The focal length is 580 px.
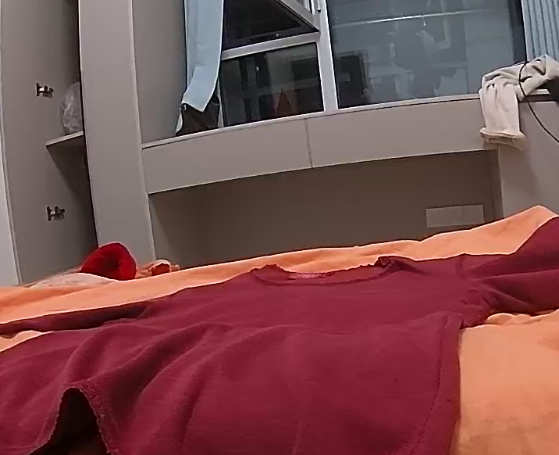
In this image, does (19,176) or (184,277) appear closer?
(184,277)

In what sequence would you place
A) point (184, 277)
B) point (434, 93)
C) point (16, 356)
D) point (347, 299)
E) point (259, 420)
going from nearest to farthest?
point (259, 420) → point (16, 356) → point (347, 299) → point (184, 277) → point (434, 93)

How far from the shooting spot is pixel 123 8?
2298mm

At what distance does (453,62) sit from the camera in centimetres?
271.8

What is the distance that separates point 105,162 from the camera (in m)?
2.364

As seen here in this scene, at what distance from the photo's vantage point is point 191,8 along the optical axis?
104.05 inches

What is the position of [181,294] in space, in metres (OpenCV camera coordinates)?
(-0.122, 0.080, 0.705)

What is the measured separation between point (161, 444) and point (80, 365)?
14.0 cm

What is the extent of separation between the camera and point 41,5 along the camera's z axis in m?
2.477

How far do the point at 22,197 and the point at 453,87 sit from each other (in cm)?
206.4

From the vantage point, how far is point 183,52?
106.20 inches

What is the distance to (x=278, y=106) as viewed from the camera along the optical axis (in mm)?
2909

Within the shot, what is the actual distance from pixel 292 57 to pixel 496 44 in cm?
101.9

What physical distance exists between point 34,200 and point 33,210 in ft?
0.149

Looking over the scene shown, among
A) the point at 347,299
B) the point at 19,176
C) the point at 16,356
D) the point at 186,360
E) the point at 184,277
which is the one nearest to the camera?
the point at 186,360

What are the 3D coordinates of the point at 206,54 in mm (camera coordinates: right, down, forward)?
(-348, -800, 2570)

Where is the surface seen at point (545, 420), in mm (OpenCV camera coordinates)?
(119, 85, 228)

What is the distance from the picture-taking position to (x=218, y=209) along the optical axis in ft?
9.150

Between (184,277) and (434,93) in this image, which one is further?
(434,93)

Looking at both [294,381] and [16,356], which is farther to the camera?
[16,356]

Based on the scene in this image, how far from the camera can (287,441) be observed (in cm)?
25.2

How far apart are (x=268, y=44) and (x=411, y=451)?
2.780m

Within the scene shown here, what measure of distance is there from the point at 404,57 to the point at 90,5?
1.525 meters
